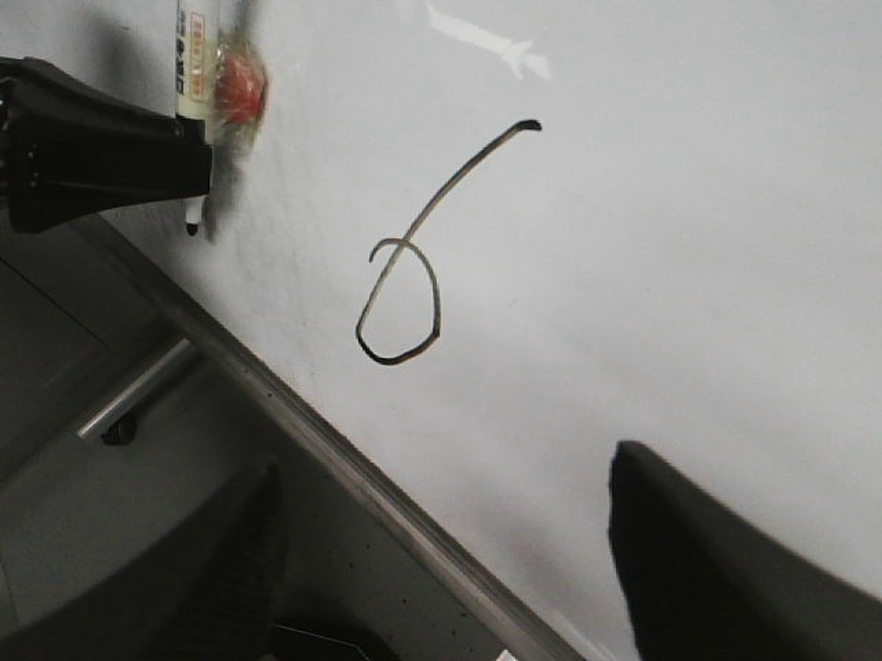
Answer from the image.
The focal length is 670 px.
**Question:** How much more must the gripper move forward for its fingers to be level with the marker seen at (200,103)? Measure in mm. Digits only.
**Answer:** 189

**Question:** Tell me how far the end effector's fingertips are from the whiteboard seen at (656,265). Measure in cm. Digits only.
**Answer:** 10.7

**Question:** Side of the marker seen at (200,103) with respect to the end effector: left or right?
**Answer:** left

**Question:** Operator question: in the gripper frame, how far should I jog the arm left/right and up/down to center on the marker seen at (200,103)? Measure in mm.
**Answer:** left: 97; up: 55

